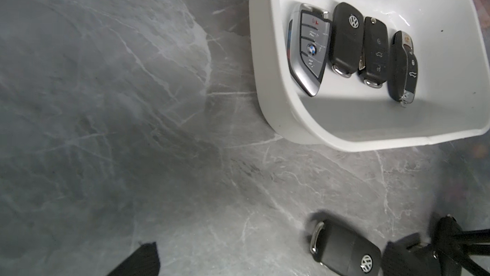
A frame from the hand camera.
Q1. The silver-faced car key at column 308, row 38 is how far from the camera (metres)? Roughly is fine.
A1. From the viewpoint of this photo, the silver-faced car key at column 308, row 38 is 0.20m away.

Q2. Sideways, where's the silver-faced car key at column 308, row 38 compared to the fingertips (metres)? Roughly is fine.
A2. The side-to-side move that centers the gripper on the silver-faced car key at column 308, row 38 is 0.03m to the right.

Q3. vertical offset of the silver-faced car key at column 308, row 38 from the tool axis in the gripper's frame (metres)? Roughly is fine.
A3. In the wrist camera image, the vertical offset of the silver-faced car key at column 308, row 38 from the gripper's pointing line is 0.06m up.

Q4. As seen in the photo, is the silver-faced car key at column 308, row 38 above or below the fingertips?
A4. In the photo, the silver-faced car key at column 308, row 38 is above the fingertips.

